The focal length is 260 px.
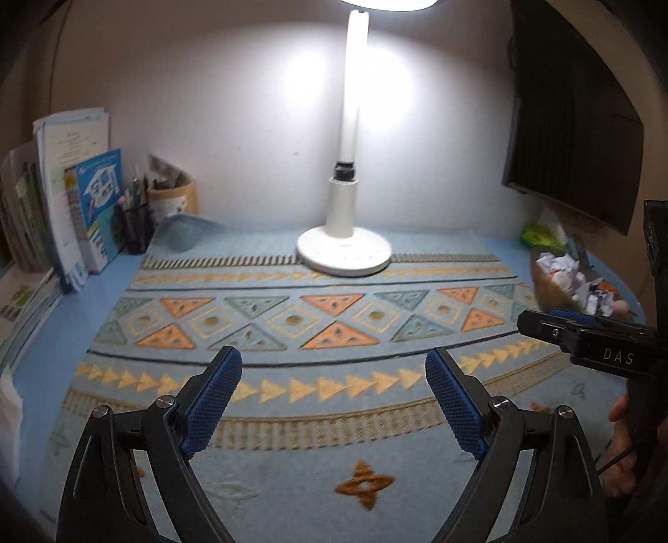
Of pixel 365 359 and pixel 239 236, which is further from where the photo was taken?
pixel 239 236

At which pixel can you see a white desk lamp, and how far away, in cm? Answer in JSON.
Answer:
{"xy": [344, 250], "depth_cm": 40.2}

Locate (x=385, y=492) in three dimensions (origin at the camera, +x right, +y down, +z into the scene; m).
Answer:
(0.041, 0.158, 0.138)

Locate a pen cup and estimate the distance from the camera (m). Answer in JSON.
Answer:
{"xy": [133, 225], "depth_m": 0.371}

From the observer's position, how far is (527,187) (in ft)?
1.234

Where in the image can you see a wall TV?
(572,138)

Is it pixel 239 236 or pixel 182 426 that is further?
pixel 239 236

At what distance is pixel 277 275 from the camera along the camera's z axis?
36.3 cm

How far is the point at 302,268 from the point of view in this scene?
0.381 meters

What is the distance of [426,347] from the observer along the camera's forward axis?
0.264 meters

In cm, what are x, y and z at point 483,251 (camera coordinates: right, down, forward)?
(32.2, -5.8, 47.5)

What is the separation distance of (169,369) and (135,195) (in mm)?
333

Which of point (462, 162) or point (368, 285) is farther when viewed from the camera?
point (462, 162)

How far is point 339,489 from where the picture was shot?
0.462 ft

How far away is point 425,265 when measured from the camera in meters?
0.411

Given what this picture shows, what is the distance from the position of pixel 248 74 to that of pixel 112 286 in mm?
425

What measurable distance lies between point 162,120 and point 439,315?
571mm

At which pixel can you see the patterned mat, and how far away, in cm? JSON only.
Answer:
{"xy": [317, 317], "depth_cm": 29.7}

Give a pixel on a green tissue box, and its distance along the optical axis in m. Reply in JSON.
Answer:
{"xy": [542, 233], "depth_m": 0.499}

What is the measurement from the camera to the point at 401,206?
49.2 cm

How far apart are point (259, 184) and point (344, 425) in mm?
411

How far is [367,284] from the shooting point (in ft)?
1.170
